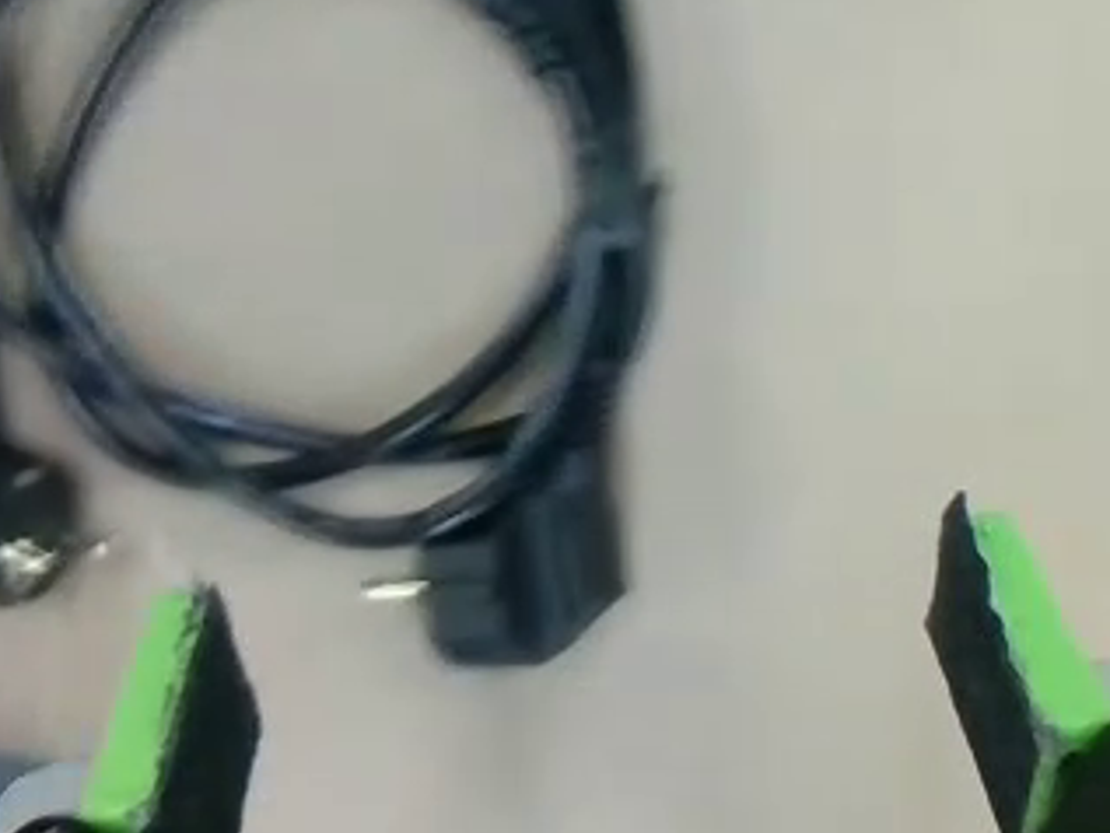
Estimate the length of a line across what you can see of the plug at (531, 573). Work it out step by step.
Actual size: about 4.5 cm
Opposite edges: (432, 641), (614, 517)
Apparent size = sqrt((614 - 432)^2 + (641 - 517)^2) = 220 px
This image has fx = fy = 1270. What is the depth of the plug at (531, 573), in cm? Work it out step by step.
Depth = focal length * actual size / apparent size = 1270 * 4.5 / 220 = 26.0 cm
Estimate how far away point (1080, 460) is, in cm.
26.5
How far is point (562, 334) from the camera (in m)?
0.27
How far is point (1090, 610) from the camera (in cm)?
26.9
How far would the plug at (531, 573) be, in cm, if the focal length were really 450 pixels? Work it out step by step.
Depth = focal length * actual size / apparent size = 450 * 4.5 / 220 = 9.2 cm
